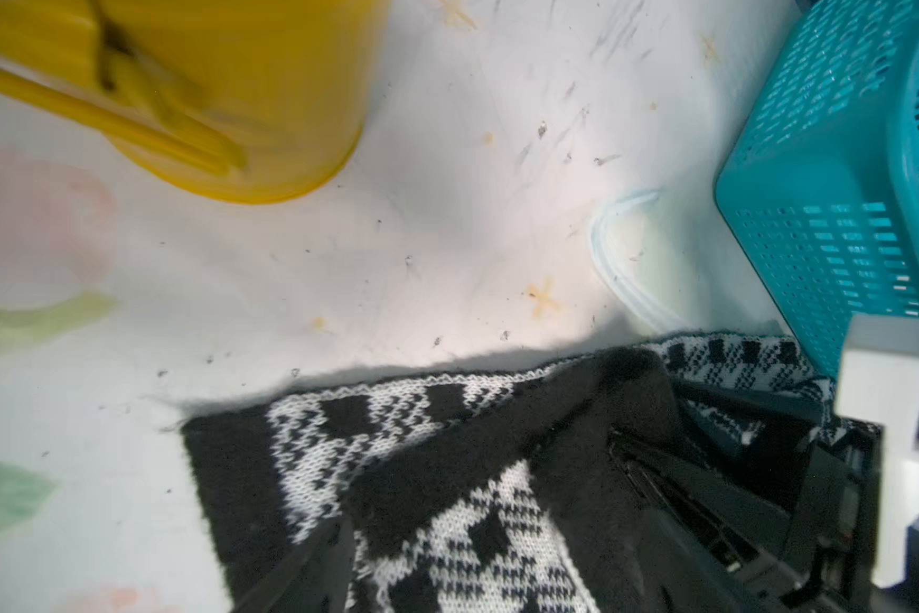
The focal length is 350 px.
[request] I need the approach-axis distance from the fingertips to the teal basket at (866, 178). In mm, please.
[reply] 119 mm along the approach axis.
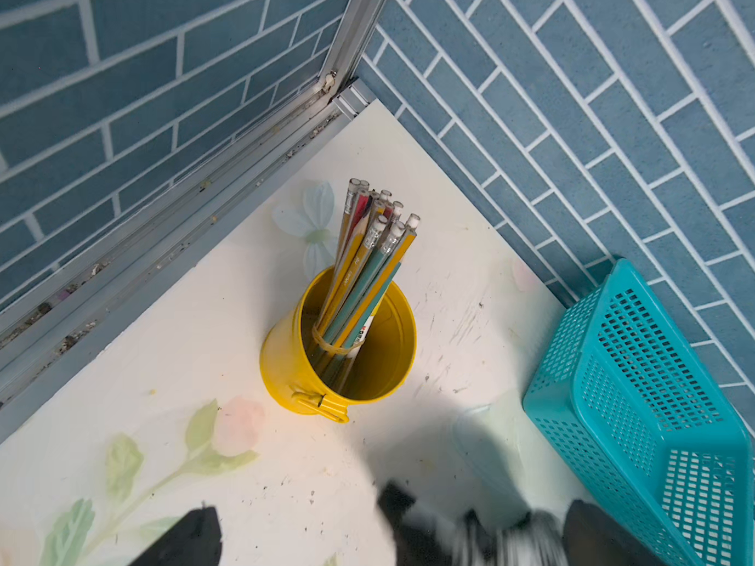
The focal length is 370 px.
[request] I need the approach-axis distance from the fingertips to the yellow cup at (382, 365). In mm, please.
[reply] 185 mm along the approach axis.
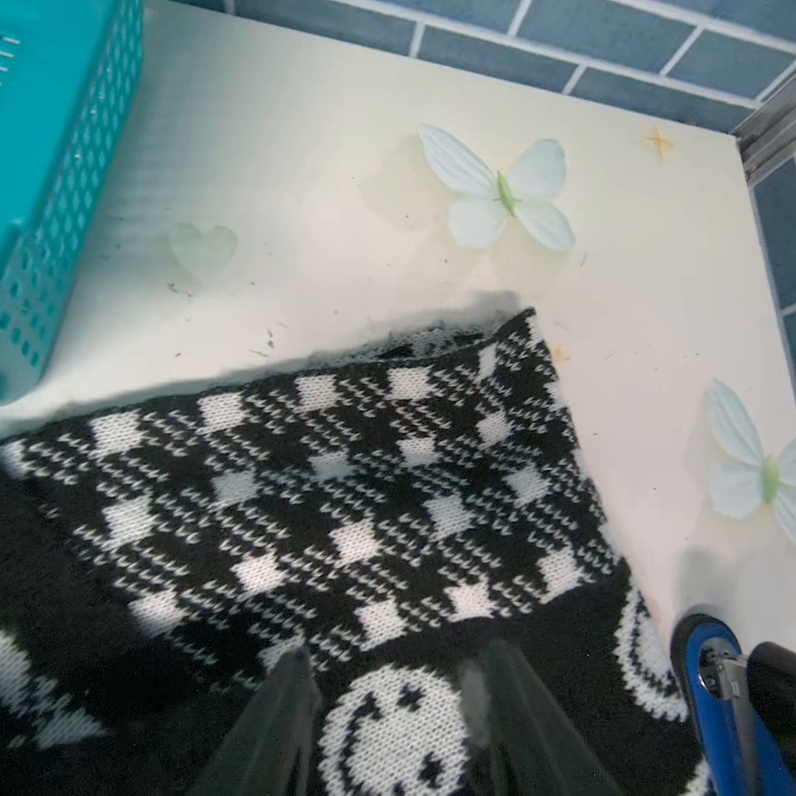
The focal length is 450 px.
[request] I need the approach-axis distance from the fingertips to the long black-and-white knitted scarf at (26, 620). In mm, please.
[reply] 57 mm along the approach axis.
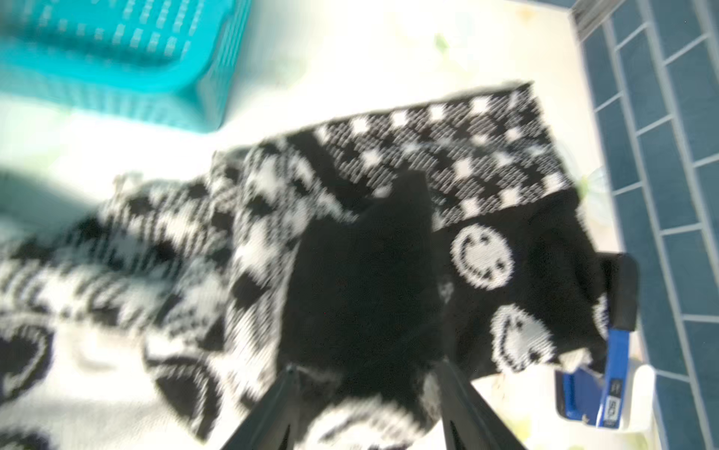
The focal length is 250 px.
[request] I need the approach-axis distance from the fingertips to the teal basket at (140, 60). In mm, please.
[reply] 228 mm along the approach axis.
